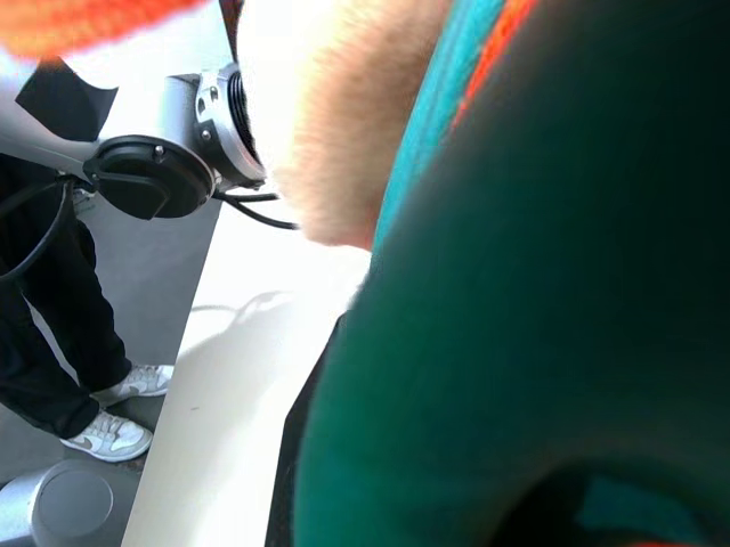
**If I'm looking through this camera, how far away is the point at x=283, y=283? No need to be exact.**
It's 373 millimetres away.

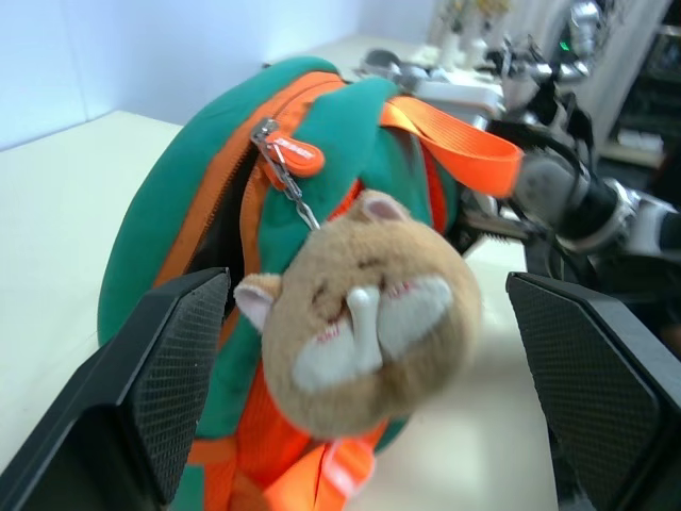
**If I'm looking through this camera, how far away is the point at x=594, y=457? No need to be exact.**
It's 70 millimetres away.

